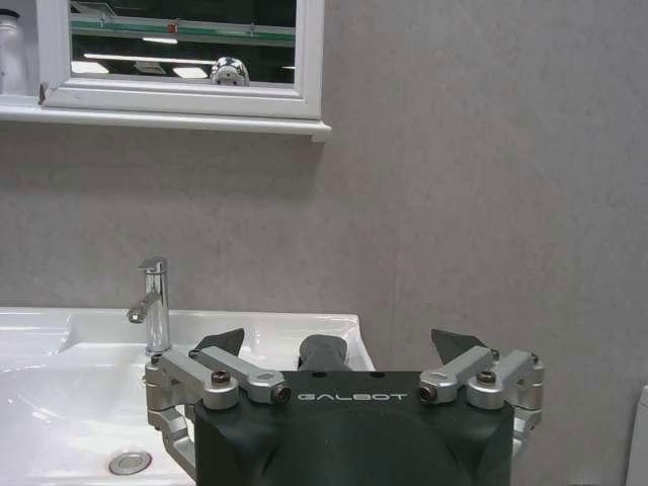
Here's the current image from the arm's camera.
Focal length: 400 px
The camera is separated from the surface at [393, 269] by 33 inches.
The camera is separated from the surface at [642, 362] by 35 inches.
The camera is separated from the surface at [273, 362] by 30 inches.
